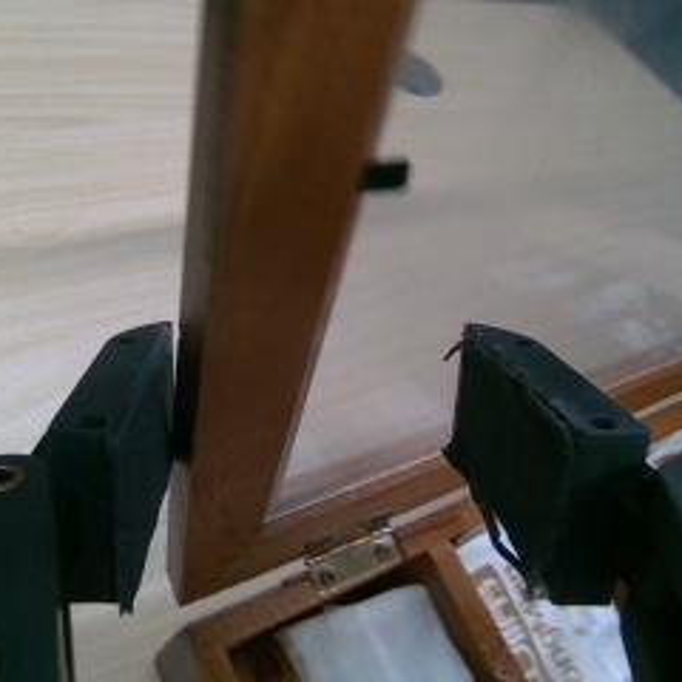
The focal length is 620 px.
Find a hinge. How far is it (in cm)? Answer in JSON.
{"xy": [356, 555], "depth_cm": 14.6}
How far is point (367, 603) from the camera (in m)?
0.150
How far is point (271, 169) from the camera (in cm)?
6.5
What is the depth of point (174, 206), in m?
0.263
